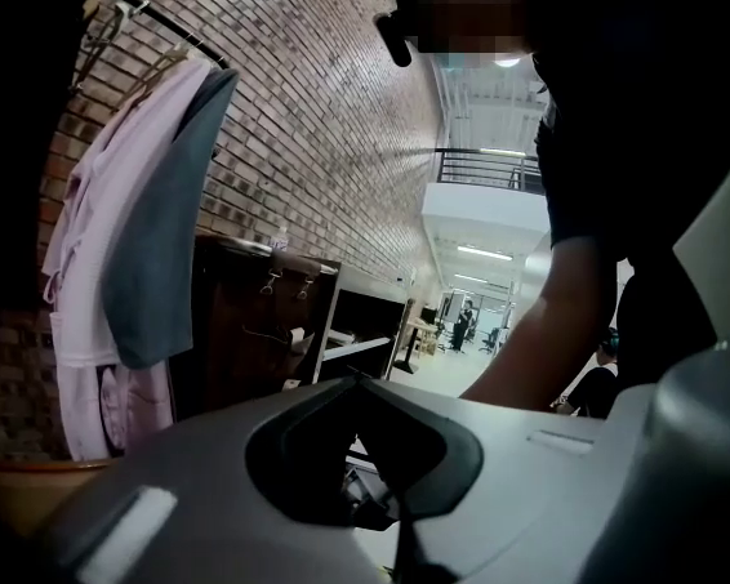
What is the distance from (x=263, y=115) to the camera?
22.94 inches

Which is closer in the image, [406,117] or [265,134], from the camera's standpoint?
[265,134]

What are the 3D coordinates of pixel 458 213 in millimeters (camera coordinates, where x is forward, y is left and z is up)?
(2767, -1467, 1219)

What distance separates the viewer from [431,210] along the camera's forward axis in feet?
9.622

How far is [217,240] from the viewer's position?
0.320m

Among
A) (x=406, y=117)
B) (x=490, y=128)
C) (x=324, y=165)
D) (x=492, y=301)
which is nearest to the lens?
(x=324, y=165)

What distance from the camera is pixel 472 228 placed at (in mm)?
2975

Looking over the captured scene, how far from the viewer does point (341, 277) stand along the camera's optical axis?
1.874 ft

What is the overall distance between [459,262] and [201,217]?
17.212 ft

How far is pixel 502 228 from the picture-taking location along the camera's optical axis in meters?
2.618

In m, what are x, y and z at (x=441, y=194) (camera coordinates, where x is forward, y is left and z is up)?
(2.882, -1.267, 1.596)

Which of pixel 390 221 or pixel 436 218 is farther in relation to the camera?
pixel 436 218

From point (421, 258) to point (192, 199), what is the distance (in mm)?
3813

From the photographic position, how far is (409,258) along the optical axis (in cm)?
300.1

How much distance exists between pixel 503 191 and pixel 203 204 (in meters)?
3.611

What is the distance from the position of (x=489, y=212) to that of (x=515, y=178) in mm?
1023

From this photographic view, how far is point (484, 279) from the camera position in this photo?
4801 millimetres
